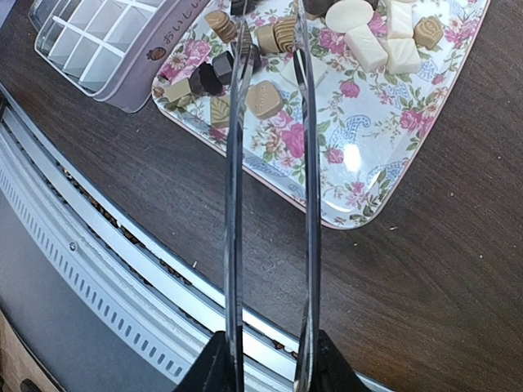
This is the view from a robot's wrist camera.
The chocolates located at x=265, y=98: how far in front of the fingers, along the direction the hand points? ~151 millimetres
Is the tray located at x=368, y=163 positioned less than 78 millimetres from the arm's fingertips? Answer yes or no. no
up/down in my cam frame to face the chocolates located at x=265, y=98 up
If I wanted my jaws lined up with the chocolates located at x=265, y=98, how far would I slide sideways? left 2 millimetres
